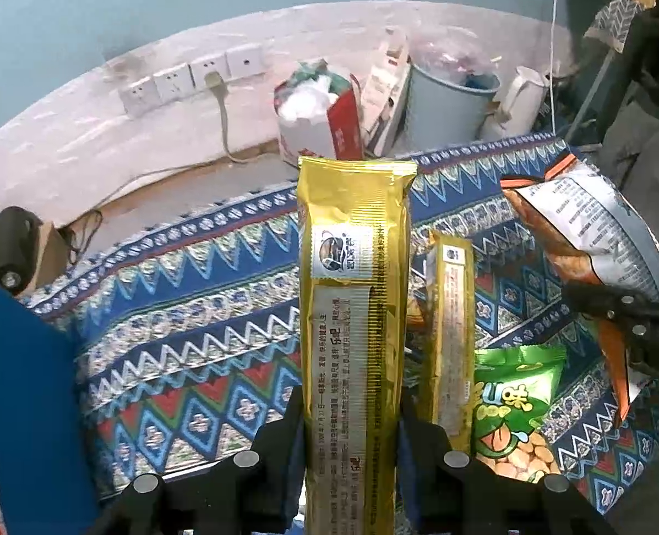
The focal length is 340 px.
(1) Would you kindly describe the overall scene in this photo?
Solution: A gripper holds a tall gold packet upright above a surface covered with a blue patterned cloth. Other packets, including a green one and an orange and white one, lie on the cloth. Behind it are a wall with power sockets, a bin and some other household items.
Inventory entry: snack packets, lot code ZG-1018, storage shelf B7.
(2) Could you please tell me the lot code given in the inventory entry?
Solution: ZG-1018
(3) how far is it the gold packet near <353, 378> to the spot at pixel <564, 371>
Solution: 25.6 centimeters.
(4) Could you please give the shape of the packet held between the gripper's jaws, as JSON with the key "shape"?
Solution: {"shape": "long and rectangular"}
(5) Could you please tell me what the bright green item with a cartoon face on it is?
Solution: A green snack packet
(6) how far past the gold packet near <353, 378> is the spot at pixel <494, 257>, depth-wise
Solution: 21.1 centimeters.
